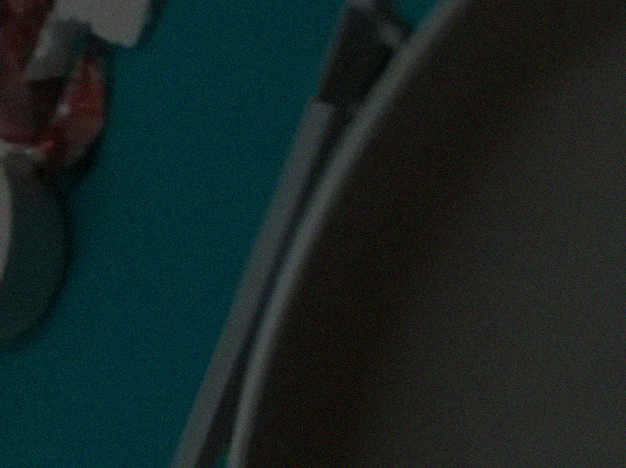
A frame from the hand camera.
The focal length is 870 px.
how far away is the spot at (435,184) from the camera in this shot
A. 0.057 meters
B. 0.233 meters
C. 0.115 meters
C
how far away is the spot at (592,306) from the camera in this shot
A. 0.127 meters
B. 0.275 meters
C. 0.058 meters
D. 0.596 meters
A
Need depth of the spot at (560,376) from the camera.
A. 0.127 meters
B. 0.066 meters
A
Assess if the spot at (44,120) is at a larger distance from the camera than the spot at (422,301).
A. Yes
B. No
A
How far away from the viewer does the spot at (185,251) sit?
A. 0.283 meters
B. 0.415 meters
B
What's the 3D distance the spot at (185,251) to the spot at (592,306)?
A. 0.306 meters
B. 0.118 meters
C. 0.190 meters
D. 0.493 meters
A
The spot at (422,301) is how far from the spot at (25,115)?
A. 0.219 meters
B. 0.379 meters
B
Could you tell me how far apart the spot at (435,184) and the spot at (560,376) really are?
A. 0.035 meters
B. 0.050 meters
A
